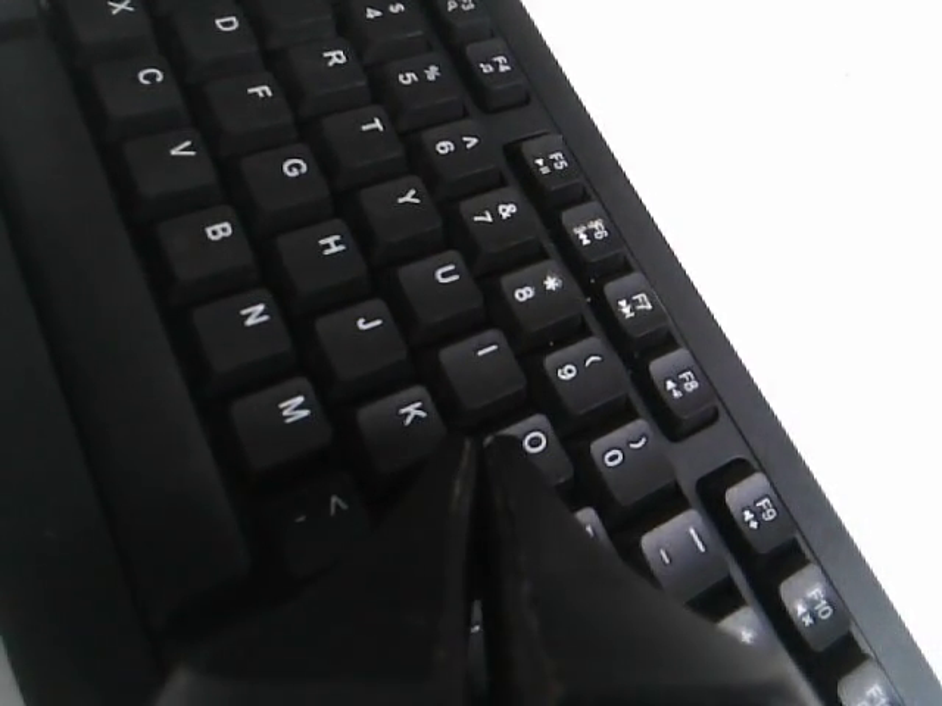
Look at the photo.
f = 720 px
Q: From the wrist cam's point of view, where is the keyboard at pixel x=326, y=236 relative to the gripper's aim, horizontally and vertically?
a. 30 millimeters to the right, 40 millimeters down
b. 30 millimeters to the left, 40 millimeters up
c. 30 millimeters to the left, 40 millimeters down
d. 30 millimeters to the right, 40 millimeters up
A: b. 30 millimeters to the left, 40 millimeters up
Q: How far forward is the keyboard at pixel x=326, y=236, measured from the fingertips along where the gripper points?
a. 97 millimeters
b. 41 millimeters
c. 63 millimeters
d. 27 millimeters
A: b. 41 millimeters
